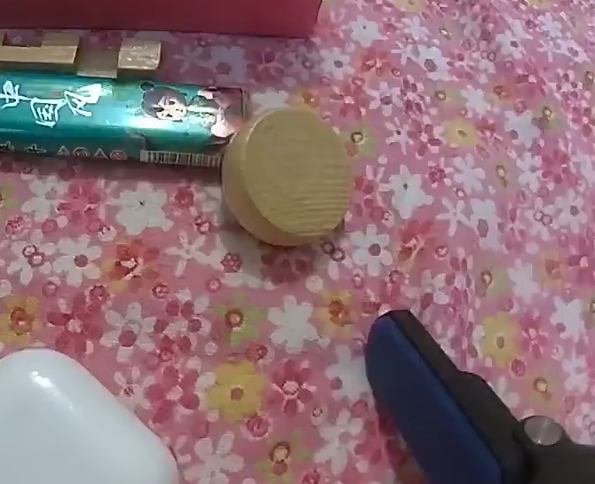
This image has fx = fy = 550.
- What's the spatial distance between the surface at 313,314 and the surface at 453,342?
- My estimate is 3.5 cm.
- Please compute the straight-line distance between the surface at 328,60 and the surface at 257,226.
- Close to 6.9 cm.
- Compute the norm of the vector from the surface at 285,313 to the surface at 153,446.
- My estimate is 4.5 cm.
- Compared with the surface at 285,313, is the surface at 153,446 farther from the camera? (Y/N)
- N
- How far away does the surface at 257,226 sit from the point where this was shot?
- Somewhere near 12.0 cm.
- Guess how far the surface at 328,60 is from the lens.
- It's about 16.1 cm away.
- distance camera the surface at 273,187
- I'd estimate 11.9 cm.
